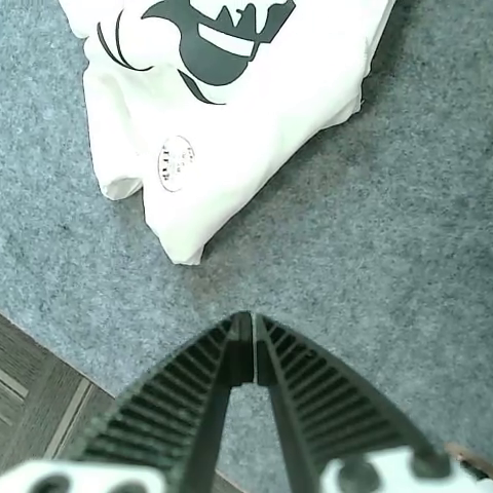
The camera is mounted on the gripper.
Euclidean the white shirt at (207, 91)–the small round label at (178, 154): 31 mm
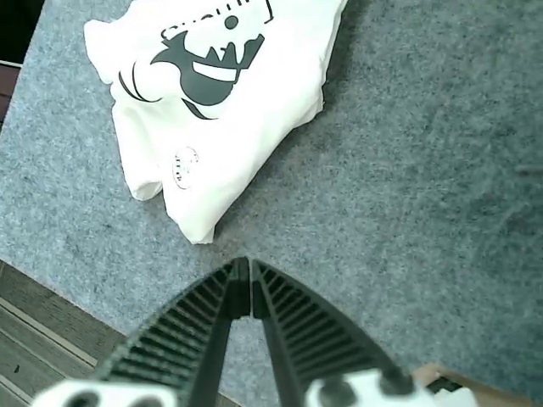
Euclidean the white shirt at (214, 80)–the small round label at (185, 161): 51 mm
